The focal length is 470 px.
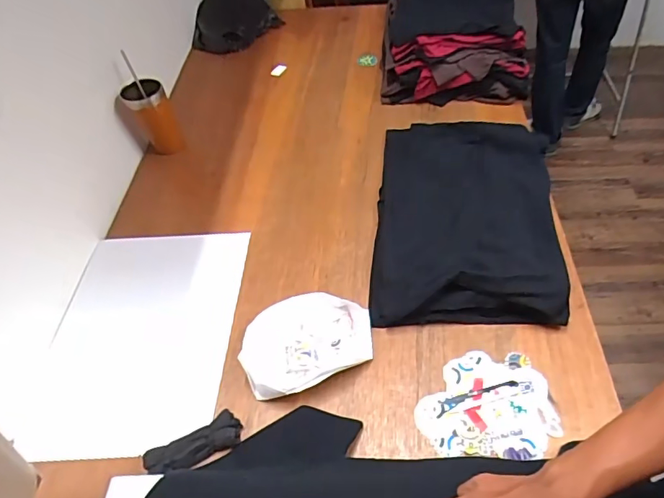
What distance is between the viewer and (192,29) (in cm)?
142.4

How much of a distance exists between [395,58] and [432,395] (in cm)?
80.1

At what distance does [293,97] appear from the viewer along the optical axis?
1.251m

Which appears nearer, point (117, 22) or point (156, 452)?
point (156, 452)

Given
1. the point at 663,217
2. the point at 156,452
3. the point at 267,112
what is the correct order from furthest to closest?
the point at 663,217 > the point at 267,112 > the point at 156,452

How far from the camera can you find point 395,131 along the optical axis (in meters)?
1.113

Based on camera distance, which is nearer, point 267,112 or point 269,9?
point 267,112

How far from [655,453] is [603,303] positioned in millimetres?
1442

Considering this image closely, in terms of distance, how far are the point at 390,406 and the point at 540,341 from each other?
267 mm

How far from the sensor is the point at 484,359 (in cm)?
72.1

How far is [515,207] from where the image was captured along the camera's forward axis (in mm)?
868

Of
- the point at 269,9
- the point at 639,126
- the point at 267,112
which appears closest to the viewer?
the point at 267,112

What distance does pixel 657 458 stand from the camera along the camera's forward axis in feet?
1.259

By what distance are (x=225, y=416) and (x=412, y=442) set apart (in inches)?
10.73

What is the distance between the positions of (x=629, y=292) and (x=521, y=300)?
124.2cm

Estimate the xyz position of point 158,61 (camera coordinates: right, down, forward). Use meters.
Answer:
(-0.419, -0.466, 1.277)

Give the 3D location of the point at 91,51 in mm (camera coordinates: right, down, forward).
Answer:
(-494, -413, 1100)

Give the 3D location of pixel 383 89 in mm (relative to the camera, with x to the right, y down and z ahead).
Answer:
(136, -400, 1188)

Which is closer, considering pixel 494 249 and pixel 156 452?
pixel 156 452

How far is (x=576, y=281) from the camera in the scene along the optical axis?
0.775 metres

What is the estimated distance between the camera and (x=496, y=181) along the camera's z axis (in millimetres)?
931

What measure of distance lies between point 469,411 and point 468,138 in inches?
23.63

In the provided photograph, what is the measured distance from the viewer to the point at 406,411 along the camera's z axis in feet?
2.284
